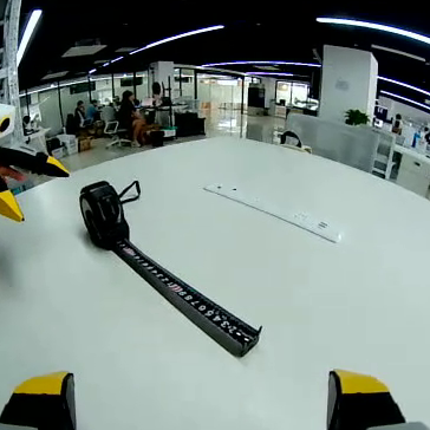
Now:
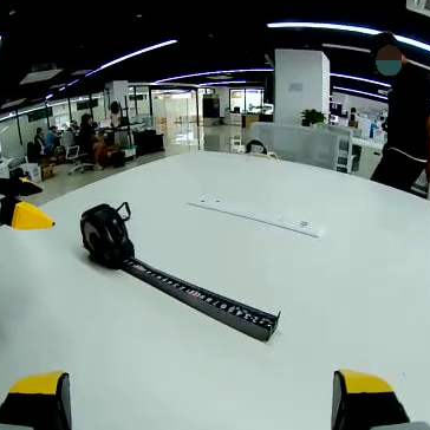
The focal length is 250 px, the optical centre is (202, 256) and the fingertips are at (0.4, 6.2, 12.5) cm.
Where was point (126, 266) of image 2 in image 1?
[118, 248]
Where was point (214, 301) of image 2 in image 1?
[193, 301]
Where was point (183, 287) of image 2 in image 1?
[166, 279]
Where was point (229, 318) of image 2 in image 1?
[205, 323]
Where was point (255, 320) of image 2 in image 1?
[232, 331]
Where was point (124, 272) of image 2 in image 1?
[115, 254]
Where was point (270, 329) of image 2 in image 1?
[247, 344]
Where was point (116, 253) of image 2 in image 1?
[110, 233]
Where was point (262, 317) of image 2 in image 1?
[241, 328]
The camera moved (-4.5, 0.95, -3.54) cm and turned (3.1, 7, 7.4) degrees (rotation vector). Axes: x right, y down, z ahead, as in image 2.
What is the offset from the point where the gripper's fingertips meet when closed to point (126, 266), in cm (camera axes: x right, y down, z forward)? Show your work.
Same point in image 1: (118, 248)
Lens distortion: small
With the camera's turn undone = (118, 248) rotated by (-3.1, -7, -7.4) degrees = (83, 275)
Shift in x = 83 - 126 = -43 px
Pixels from centre = 83 - 202 = -119 px
Depth = (focal length · move right - pixels from centre · move ahead) / shift = (250 · (-4.5) - (-119) · (-3.54)) / (-43) = (-1125 - 421.26) / (-43) = -1546.26 / (-43) = 36.0 cm
Right of the camera ≈ -11.2 cm
Down from the camera ≈ 1.4 cm
From the fingertips = (right, down, depth) - fingertips = (-11.2, 1.4, 36.0) - (0.4, 6.2, 12.5) = (-11.6, -4.8, 23.5) cm
Would closing now pinch that exact spot? no
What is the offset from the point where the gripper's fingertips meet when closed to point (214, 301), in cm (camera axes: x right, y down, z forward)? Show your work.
Same point in image 1: (193, 301)
Lens distortion: small
With the camera's turn undone = (193, 301) rotated by (-3.1, -7, -7.4) degrees = (169, 318)
Shift in x = 169 - 214 = -45 px
Pixels from centre = 169 - 202 = -33 px
Depth = (focal length · move right - pixels from centre · move ahead) / shift = (250 · (-4.5) - (-33) · (-3.54)) / (-45) = (-1125 - 116.82) / (-45) = -1241.82 / (-45) = 27.6 cm
Right of the camera = (x - centre x) · depth / focal length = (214 - 202) · 27.6 / 250 = 1.3 cm
Down from the camera = (y - centre y) · depth / focal length = (301 - 256) · 27.6 / 250 = 5.0 cm
From the fingertips = (right, down, depth) - fingertips = (1.3, 5.0, 27.6) - (0.4, 6.2, 12.5) = (0.9, -1.2, 15.1) cm
Would closing now pinch that exact spot? no
